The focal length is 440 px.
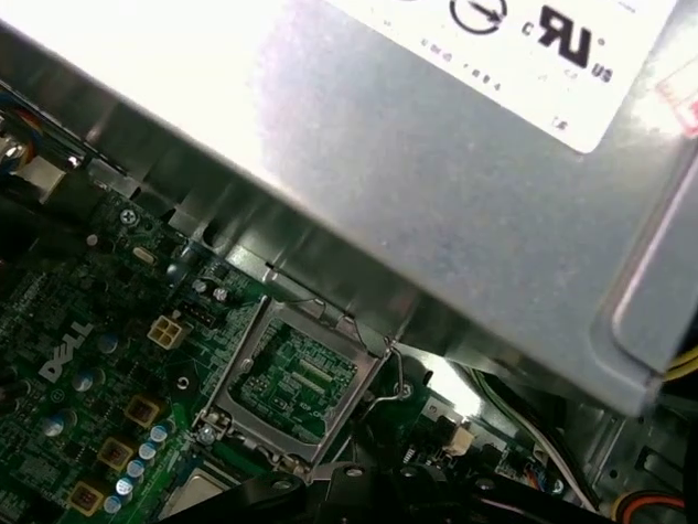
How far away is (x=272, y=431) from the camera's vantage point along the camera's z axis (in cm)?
17.1

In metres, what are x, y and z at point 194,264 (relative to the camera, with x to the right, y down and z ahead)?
(-0.064, 0.001, 0.180)

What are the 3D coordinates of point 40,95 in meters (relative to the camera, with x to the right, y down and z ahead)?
(-0.062, -0.034, 0.088)

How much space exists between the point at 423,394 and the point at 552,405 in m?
0.06

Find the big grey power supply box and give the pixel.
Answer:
(459, 196)

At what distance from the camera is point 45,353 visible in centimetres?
17.2

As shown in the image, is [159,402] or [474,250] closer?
[474,250]

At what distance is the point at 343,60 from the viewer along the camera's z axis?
0.139 feet

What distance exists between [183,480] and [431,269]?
0.543 ft

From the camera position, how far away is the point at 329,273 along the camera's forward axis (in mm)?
79

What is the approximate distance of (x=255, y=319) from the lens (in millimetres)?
178

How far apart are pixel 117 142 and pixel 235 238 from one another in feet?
0.29

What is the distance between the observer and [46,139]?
0.524 feet

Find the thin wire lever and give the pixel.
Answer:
[400,374]

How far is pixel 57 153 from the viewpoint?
6.52 inches

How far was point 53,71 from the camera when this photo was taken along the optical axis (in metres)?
0.05

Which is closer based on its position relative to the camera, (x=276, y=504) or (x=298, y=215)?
(x=298, y=215)

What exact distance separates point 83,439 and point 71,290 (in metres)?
0.06

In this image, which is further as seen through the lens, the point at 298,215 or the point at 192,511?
the point at 192,511
